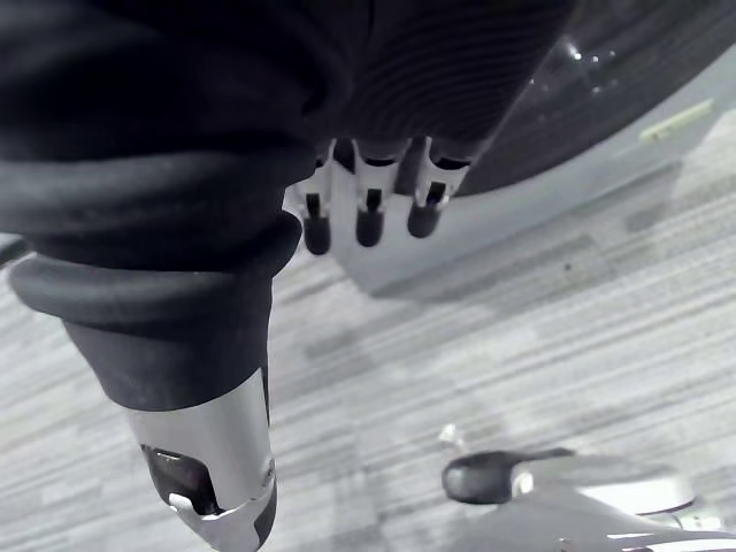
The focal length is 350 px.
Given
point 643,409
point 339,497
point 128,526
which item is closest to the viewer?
point 643,409

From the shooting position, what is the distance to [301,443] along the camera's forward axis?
1.945 feet

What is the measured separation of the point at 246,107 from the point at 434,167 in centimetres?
9.3

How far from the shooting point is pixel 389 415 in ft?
1.827

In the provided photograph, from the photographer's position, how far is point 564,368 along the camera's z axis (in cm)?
49.4

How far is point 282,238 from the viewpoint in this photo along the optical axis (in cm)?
6.5

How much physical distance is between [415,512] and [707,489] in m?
0.364

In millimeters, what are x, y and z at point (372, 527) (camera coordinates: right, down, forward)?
(18, 365, 523)

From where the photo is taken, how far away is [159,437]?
0.064 metres

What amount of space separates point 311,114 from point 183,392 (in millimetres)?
52

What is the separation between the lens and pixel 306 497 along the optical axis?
0.567 m

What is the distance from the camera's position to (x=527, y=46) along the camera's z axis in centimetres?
6.3

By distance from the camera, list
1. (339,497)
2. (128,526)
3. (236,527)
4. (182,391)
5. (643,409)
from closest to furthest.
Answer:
(182,391), (236,527), (643,409), (339,497), (128,526)

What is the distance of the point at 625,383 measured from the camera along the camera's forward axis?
0.467 meters

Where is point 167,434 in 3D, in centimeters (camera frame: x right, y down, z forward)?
(-3.5, 2.7, 6.4)

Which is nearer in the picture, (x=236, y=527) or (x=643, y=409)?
(x=236, y=527)

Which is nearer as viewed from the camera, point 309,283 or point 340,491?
point 340,491

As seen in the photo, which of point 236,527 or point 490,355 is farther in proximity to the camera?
point 490,355

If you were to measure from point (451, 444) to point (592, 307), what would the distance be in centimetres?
28.7

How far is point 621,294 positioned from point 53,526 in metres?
1.181

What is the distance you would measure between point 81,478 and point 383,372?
0.713m

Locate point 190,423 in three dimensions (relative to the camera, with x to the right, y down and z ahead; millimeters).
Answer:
(-31, 25, 64)

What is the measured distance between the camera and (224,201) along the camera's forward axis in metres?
0.050
